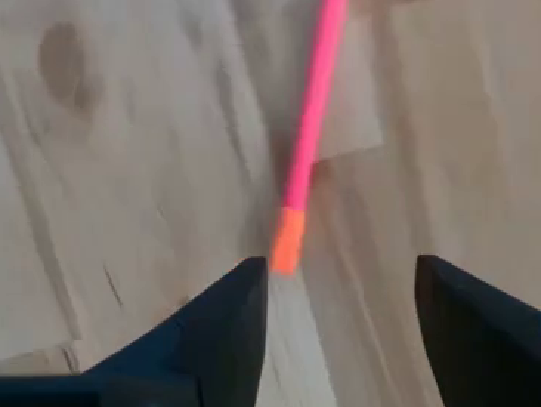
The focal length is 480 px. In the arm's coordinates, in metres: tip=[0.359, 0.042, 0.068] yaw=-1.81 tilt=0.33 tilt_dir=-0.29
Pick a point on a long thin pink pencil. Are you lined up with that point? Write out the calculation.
Long thin pink pencil: pixel (287, 244)
Spot straight below the gripper: (327, 236)
Offset right in the image ≈ -0.016 m
Offset up in the image ≈ -0.004 m
Image right, in the arm's axes = (cos(yaw), sin(yaw)) = (cos(-1.81), sin(-1.81)) = (-0.237, -0.972)
Image up, in the arm's axes = (-sin(yaw), cos(yaw)) = (0.972, -0.237)
Move = offset right * image right + offset up * image up = -0.016 * (-0.237, -0.972) + (-0.004) * (0.972, -0.237) = (0.000, 0.017) m
New position = tip + move = (0.359, 0.042) + (0.000, 0.017) = (0.359, 0.059) m
Distance to move = sqrt(0.000^2 + 0.017^2) = 0.017 m
Lined up (within 0.02 m)? 0.017 < 0.02, so yes
